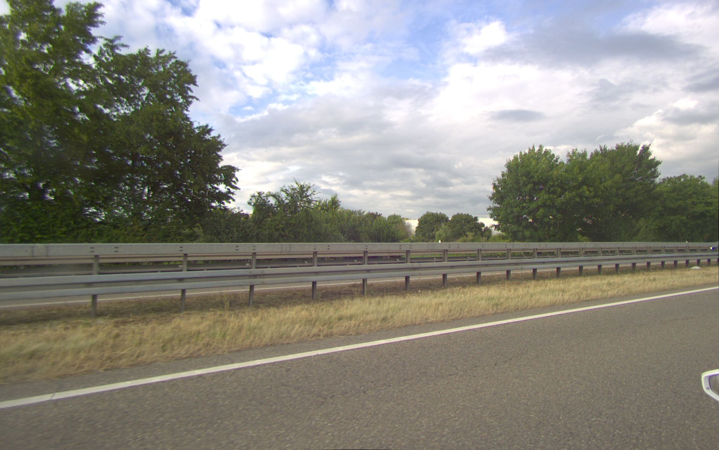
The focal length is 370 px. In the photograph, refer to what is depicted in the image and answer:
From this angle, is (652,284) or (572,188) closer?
(652,284)

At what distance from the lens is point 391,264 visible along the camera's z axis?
8930 mm

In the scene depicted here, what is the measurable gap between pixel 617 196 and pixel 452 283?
30.6m

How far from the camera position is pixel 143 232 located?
55.7ft

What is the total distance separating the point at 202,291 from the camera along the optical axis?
8.21m

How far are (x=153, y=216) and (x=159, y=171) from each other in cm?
223

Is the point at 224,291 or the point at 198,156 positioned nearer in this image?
the point at 224,291

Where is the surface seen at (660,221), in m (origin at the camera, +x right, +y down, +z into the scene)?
(40.73, -0.77, 50.33)

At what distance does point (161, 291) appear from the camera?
7.90 meters

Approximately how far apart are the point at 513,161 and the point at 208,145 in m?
26.4

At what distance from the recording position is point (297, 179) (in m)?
21.0

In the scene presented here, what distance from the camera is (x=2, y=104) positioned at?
1417cm

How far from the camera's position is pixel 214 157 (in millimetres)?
19985

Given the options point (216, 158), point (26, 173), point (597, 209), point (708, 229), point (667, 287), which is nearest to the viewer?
point (667, 287)

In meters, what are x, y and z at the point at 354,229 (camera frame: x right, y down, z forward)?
(-0.69, 0.17, 34.15)

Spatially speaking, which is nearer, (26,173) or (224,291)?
(224,291)

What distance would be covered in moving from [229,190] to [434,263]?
1385 cm

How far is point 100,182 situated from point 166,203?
279 cm

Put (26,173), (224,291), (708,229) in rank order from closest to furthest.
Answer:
1. (224,291)
2. (26,173)
3. (708,229)

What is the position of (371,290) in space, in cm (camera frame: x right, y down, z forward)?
(23, 146, 900)

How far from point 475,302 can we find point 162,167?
14.5 metres

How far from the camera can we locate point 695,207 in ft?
152

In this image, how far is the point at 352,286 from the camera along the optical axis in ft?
30.8
